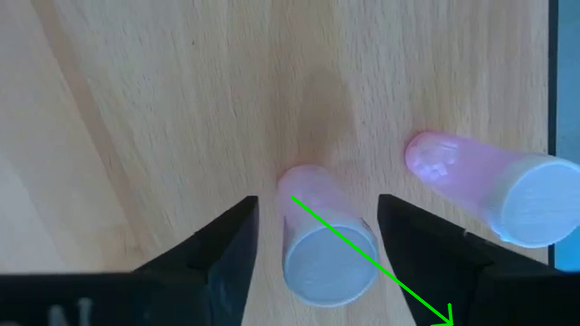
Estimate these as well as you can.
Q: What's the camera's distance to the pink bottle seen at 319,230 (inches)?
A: Somewhere near 3.0 inches.
